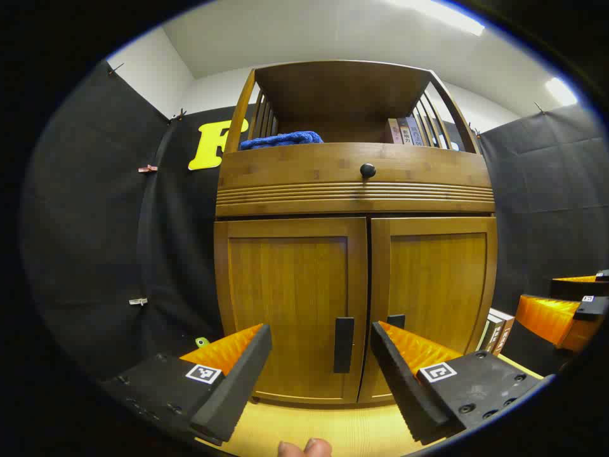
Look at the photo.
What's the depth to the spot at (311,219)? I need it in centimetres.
Roughly 35 centimetres from the viewpoint.
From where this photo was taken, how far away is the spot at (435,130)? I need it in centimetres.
It's roughly 49 centimetres from the lens.
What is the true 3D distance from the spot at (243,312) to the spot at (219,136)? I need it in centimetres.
Somewhere around 95 centimetres.
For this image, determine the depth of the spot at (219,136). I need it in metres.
Close to 0.88 metres.
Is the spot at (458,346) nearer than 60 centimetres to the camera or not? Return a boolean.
True
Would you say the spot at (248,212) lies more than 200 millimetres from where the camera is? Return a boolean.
True
